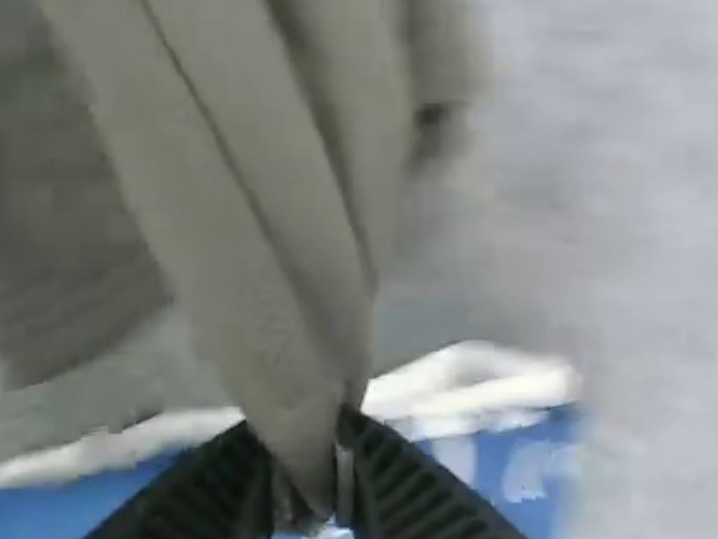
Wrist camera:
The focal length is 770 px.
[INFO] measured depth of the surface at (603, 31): 230 millimeters.
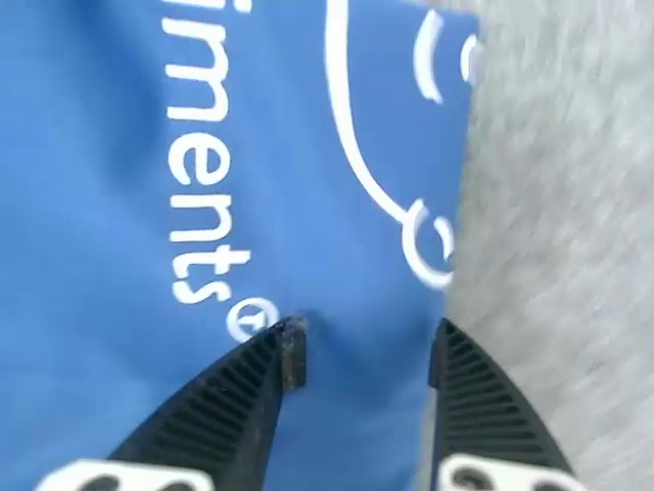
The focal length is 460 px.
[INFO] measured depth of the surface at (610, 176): 168 millimeters.
